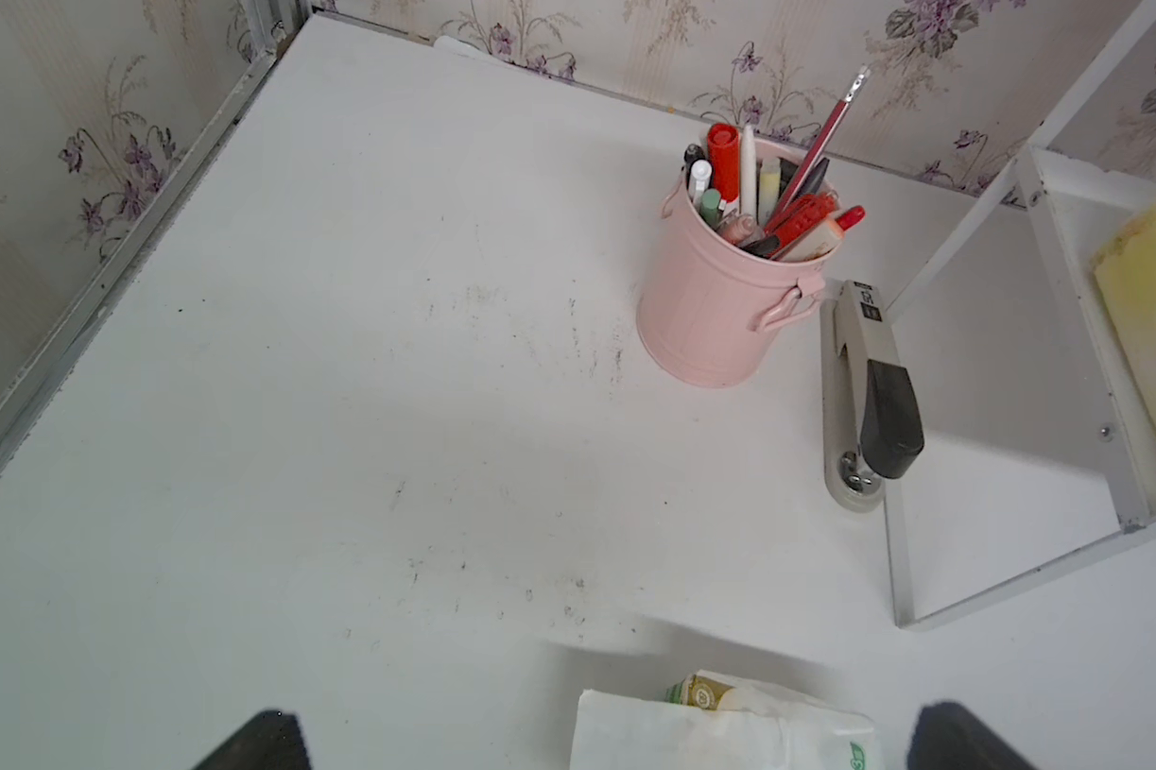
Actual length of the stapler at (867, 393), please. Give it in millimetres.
142 millimetres

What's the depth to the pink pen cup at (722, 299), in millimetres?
352 millimetres

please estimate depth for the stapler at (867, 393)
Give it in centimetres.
38.0 centimetres

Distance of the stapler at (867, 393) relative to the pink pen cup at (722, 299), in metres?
0.108 metres

